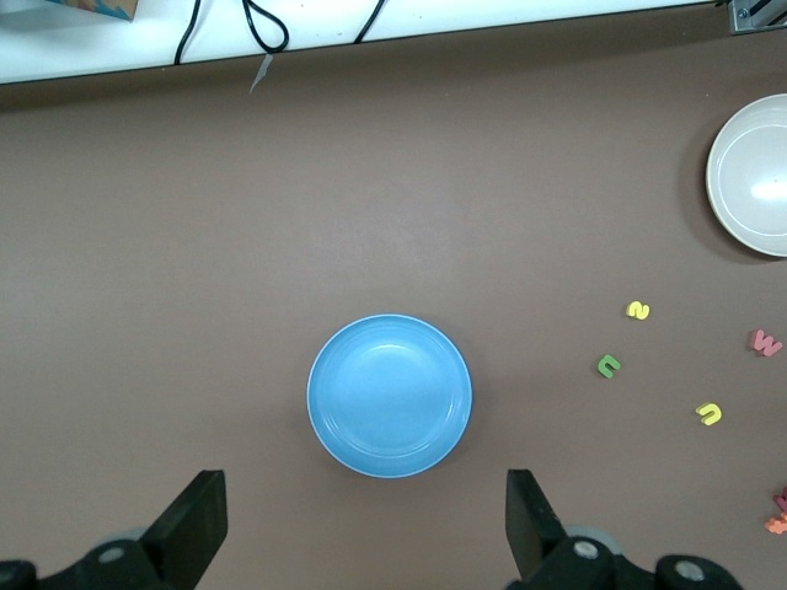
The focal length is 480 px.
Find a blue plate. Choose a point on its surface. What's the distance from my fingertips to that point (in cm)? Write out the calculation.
Where the fingertips would meet: at (367, 480), depth ~ 16.4 cm
Blue plate: at (389, 393), depth ~ 58.9 cm
Ahead = object depth - fingertip depth = 58.9 - 16.4 = 42.5 cm
Right of the fingertips ~ 0.0 cm
Down from the fingertips ~ 5.3 cm
Distance = sqrt(ahead**2 + right**2 + down**2) = sqrt(42.5**2 + 0.0**2 + 5.3**2) = 42.8 cm
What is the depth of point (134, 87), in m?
0.598
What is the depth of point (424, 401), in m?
0.588
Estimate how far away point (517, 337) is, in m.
0.594
